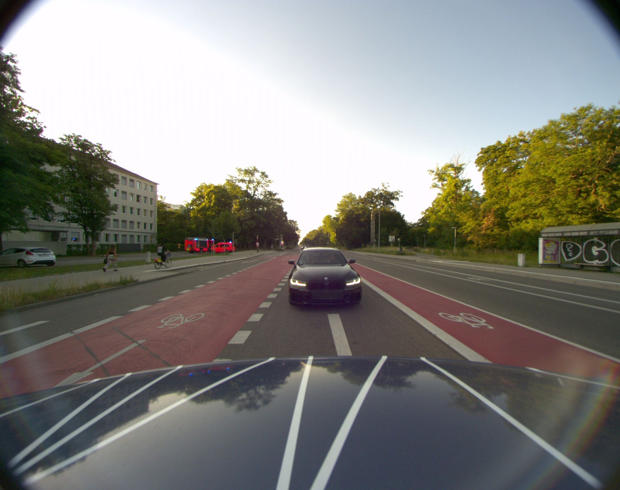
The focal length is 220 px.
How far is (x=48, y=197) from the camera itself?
15263 millimetres

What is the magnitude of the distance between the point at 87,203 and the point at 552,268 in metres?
50.5

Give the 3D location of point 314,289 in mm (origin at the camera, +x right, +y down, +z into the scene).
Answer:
(70, 945, 4866)

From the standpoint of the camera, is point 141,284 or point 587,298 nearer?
point 587,298

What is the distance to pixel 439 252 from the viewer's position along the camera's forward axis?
4280cm

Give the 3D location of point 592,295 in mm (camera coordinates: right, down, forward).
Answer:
(10112, 1741, 7838)

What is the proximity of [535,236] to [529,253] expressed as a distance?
1.90 metres

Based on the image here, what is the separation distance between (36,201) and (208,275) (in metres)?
14.8

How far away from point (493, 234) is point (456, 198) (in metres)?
21.7

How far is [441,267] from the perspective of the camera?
17.8 m

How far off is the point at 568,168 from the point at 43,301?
36700 millimetres

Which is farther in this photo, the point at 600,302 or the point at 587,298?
the point at 587,298

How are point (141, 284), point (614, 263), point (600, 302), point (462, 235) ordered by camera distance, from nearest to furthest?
point (600, 302) < point (141, 284) < point (614, 263) < point (462, 235)

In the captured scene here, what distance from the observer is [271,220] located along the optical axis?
5538 centimetres

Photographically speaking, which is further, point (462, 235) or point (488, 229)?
point (462, 235)

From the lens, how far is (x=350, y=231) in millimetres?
64059

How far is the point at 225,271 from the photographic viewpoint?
14.3m

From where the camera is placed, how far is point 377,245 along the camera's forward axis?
53826 millimetres

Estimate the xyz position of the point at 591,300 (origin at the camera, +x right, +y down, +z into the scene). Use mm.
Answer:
(9327, 1751, 7235)

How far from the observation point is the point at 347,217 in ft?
221

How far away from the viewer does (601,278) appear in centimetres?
1111

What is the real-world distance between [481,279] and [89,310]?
629 inches

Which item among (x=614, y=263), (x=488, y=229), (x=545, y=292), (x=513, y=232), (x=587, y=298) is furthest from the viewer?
(x=488, y=229)
